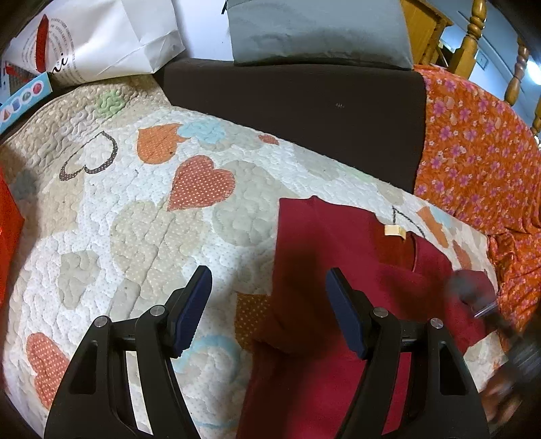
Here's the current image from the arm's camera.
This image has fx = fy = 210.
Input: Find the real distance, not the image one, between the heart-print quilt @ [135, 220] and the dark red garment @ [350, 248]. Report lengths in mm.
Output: I get 260 millimetres.
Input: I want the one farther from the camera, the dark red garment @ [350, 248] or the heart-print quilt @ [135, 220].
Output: The farther one is the dark red garment.
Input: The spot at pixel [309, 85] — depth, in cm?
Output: That's 31.9 centimetres.
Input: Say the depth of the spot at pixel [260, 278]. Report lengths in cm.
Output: About 21.5 centimetres from the camera.
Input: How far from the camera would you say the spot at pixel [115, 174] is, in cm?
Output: Roughly 22.7 centimetres from the viewpoint.
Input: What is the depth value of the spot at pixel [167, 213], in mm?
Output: 223 millimetres, roughly.
